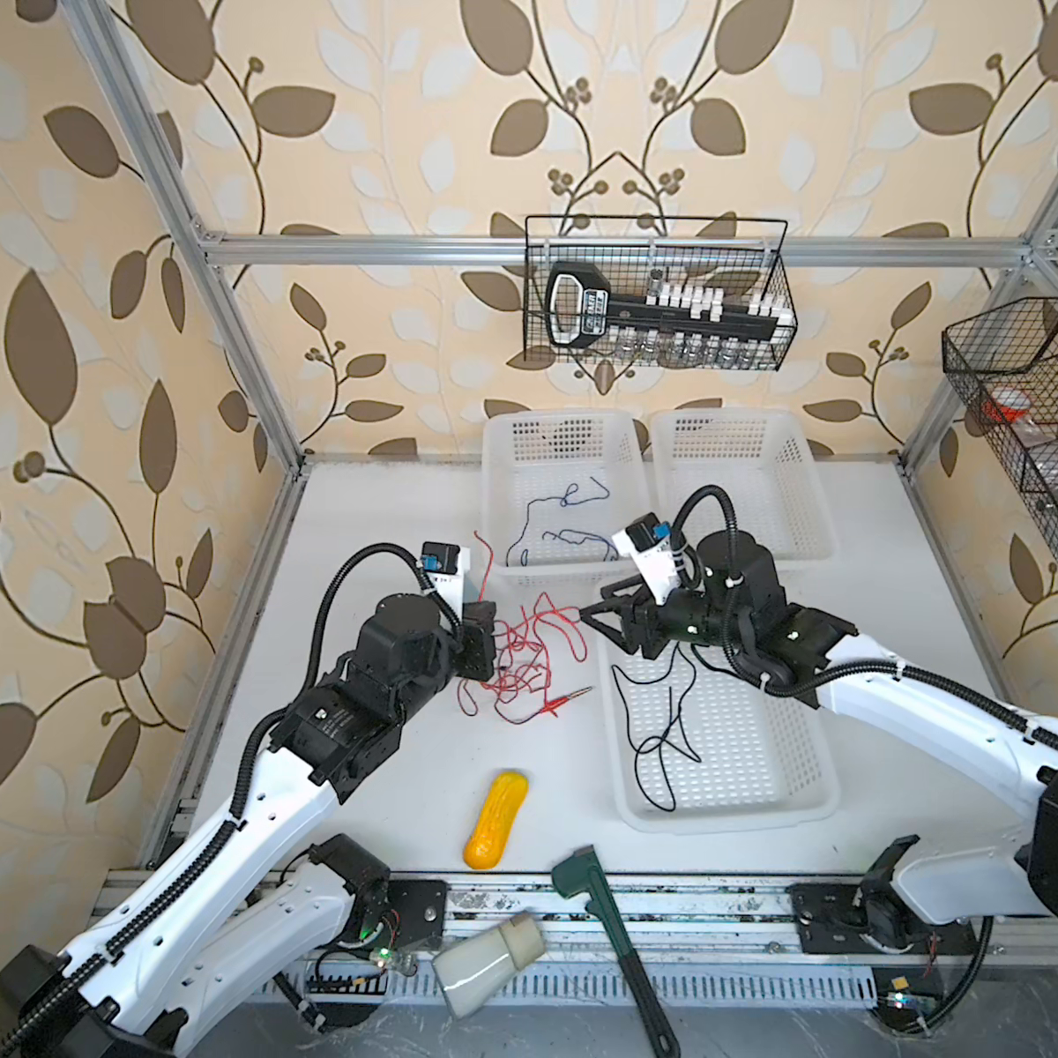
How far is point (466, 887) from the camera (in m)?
0.78
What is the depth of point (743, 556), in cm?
60.7
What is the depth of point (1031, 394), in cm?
89.3
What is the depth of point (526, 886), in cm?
78.4
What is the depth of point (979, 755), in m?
0.46
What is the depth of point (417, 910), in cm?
75.3
